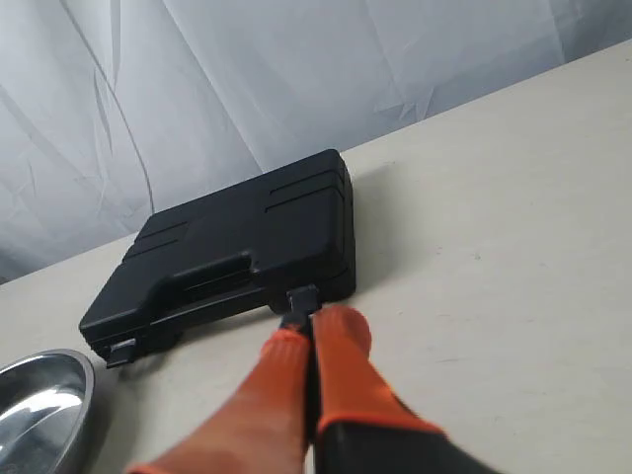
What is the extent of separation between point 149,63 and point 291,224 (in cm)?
37.9

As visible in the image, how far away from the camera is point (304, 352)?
95 mm

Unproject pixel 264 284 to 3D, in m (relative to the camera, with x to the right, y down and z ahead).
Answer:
(-0.042, 0.057, 0.407)

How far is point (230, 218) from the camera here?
50.5 cm

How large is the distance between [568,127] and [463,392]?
0.310 meters

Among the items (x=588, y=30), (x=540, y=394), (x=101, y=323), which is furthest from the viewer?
(x=588, y=30)

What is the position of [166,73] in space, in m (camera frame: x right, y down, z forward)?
(-0.206, -0.199, 0.679)

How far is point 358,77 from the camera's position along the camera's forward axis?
679 mm

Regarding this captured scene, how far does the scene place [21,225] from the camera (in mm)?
809

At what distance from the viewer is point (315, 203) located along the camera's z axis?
0.454m

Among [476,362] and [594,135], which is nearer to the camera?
[476,362]

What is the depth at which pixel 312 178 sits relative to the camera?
19.76 inches

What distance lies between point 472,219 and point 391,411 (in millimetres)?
375

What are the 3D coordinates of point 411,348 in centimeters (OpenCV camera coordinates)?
(6.8, 9.3, 34.5)

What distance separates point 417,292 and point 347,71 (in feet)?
1.284

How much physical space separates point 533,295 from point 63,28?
64.6cm

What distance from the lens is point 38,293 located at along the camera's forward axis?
0.695 m

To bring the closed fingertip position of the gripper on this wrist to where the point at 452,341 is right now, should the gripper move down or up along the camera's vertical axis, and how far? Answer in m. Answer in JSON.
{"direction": "down", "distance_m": 0.053}

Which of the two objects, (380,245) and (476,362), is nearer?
(476,362)

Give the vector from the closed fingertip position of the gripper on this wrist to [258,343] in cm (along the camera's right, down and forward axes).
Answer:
(-4.7, 7.5, 29.4)

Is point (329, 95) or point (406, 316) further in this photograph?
point (329, 95)

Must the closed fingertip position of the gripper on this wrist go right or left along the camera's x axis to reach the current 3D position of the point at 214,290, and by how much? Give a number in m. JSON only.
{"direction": "left", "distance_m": 0.090}

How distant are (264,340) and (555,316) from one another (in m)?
0.224

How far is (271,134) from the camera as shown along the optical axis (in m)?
0.728

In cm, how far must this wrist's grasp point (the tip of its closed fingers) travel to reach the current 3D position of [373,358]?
24.5

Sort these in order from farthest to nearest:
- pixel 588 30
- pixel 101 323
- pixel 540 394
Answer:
1. pixel 588 30
2. pixel 101 323
3. pixel 540 394

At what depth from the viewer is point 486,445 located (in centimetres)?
27.0
